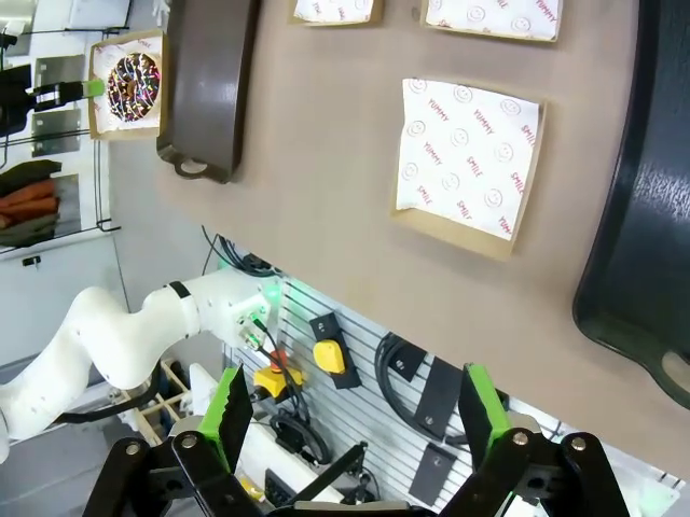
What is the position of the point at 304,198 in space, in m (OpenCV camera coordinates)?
(-0.055, -0.091, 0.503)

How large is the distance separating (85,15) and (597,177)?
4.14m

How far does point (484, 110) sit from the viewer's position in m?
0.32

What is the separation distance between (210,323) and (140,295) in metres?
3.26

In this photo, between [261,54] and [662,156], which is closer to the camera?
[662,156]

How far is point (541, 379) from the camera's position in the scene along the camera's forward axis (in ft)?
1.14

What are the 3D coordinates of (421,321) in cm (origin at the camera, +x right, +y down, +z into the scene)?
(8.4, 6.0, 43.1)

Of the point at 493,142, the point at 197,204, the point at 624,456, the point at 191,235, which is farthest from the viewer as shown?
the point at 191,235

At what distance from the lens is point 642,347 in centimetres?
26.2

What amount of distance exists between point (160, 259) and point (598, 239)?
3.20 meters

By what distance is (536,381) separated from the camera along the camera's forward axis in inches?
13.88

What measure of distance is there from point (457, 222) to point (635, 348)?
8.24 inches

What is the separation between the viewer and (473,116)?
0.33 meters

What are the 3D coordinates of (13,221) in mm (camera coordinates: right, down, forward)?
(-2977, -417, 2562)

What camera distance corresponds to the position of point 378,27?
0.37 metres

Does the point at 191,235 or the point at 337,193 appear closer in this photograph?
the point at 337,193

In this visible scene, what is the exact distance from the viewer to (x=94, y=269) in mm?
3589

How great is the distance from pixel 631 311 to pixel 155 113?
0.56 meters

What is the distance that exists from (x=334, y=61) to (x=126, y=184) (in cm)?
345.2

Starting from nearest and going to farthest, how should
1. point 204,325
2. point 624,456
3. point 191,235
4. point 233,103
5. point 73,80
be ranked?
point 624,456, point 233,103, point 204,325, point 191,235, point 73,80

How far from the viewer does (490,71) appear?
312mm

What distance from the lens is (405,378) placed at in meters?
0.64

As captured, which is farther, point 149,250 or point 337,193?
point 149,250
